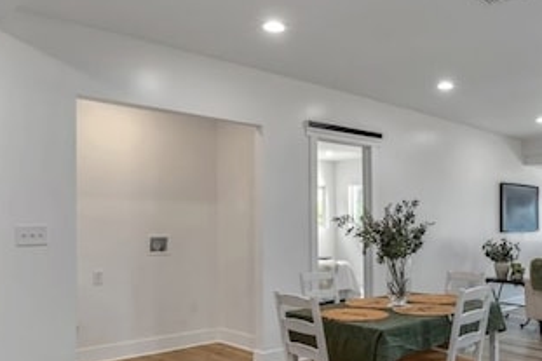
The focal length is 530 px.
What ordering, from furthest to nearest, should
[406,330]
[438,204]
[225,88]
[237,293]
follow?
[438,204], [237,293], [225,88], [406,330]

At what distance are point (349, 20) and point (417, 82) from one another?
177cm

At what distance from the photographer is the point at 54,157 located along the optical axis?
3.75 meters

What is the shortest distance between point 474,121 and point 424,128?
0.96m

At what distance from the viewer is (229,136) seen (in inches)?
222

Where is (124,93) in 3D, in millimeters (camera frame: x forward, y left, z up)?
(4083, 1035, 622)

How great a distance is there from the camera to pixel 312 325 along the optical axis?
267cm

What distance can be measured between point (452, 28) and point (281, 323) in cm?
236

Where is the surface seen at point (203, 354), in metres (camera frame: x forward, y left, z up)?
(5.12, 0.63, -1.67)

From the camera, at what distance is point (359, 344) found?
2.68m

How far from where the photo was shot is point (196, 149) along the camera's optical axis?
5678mm

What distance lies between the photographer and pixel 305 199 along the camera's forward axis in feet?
16.5

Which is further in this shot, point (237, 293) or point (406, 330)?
point (237, 293)

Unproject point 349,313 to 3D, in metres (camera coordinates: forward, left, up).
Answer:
(3.09, -0.47, -0.79)

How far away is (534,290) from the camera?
5708 millimetres

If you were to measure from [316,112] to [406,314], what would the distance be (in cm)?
270

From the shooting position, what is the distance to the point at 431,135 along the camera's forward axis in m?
6.62

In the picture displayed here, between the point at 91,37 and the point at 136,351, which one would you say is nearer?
the point at 91,37

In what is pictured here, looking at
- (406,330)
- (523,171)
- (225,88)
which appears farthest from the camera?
(523,171)

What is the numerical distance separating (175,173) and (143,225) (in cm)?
61

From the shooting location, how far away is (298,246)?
4.95 meters

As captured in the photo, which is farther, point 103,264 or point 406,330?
point 103,264

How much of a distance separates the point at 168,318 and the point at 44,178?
7.29 ft
